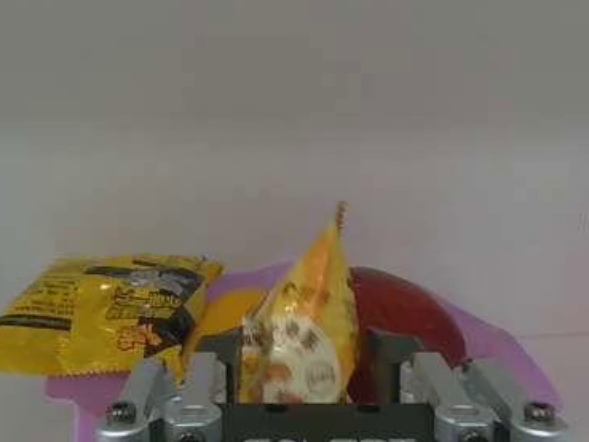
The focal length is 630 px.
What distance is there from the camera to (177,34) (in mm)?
377

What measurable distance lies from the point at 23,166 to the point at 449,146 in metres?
0.28

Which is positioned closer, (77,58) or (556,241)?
(77,58)

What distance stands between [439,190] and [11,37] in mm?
291

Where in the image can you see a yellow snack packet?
[299,326]

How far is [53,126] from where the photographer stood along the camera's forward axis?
387mm

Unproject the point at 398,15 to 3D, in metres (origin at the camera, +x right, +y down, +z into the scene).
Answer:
(0.065, -0.129, 0.390)

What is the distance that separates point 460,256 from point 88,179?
261 mm

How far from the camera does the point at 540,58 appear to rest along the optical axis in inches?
16.16

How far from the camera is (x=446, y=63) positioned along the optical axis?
404 millimetres

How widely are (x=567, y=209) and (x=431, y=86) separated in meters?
0.14

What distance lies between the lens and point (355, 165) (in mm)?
420

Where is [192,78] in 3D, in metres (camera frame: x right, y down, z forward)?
(-0.064, -0.089, 0.388)

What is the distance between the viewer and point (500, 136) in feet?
1.39

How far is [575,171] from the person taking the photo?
43.8 centimetres

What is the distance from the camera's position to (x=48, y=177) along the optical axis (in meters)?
0.40
